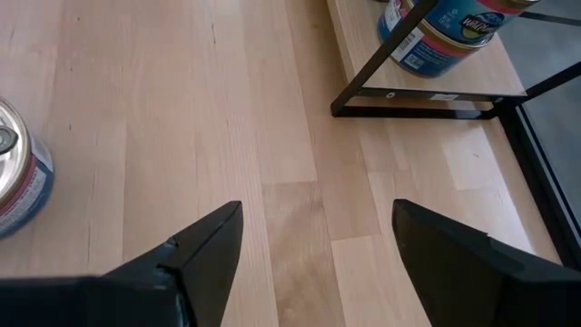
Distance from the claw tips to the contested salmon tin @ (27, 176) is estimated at 15.1 cm.
